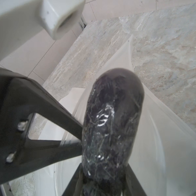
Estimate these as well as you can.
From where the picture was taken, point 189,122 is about 195 millimetres away.
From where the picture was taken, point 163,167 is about 181 millimetres away.
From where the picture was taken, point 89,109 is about 68 millimetres away.
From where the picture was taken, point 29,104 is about 78 millimetres away.
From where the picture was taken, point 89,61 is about 450 millimetres away.
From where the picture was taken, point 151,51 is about 321 millimetres away.
